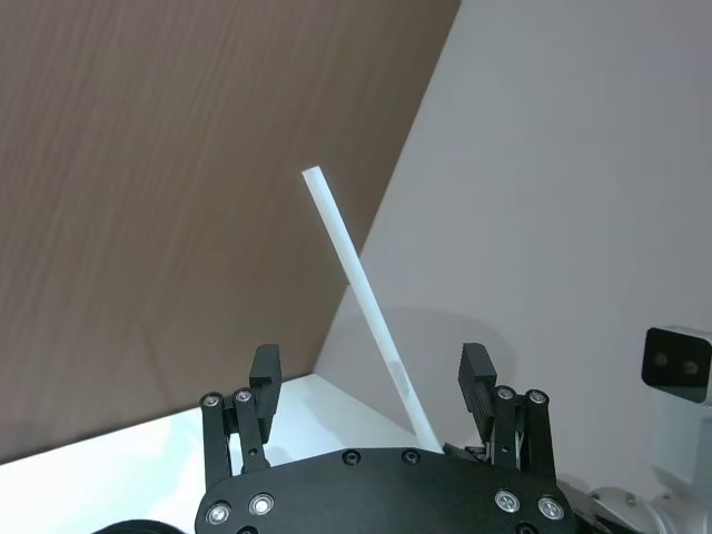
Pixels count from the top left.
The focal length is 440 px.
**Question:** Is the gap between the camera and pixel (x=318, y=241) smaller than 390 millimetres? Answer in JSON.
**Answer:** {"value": false}

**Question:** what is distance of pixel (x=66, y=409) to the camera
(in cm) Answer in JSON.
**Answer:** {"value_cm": 43.2}

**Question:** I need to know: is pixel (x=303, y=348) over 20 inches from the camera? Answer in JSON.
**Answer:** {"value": true}

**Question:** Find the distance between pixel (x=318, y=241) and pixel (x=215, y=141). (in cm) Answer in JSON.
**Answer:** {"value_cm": 28.6}

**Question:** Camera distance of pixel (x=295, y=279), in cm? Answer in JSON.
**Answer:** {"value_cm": 69.5}

